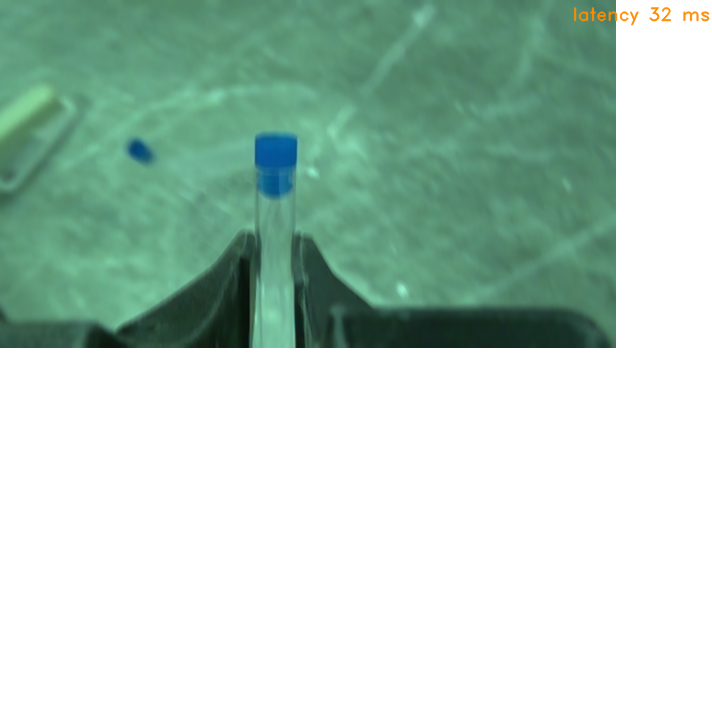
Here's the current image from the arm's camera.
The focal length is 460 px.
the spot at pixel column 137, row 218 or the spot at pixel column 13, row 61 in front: spot at pixel column 137, row 218
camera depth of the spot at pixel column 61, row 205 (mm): 408
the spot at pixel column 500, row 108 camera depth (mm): 342
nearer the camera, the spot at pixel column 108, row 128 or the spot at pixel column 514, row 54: spot at pixel column 514, row 54
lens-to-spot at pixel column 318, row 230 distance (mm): 340
